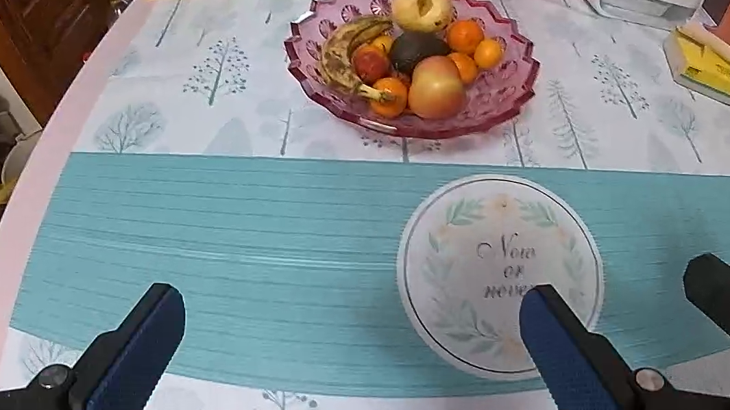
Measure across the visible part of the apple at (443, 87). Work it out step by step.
Actual size ≈ 5.5 cm
Endpoints: (410, 87), (464, 87)
Apparent size = 464 − 410 = 54 px
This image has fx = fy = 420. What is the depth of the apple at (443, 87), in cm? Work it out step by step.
Depth = focal length × actual size ÷ apparent size = 420 × 5.5 ÷ 54 = 42.8 cm
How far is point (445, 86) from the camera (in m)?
0.408
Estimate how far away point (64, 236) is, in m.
0.382
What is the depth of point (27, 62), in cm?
102.2
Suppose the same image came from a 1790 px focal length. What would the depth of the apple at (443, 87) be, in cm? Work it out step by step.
Depth = focal length × actual size ÷ apparent size = 1790 × 5.5 ÷ 54 = 182.3 cm
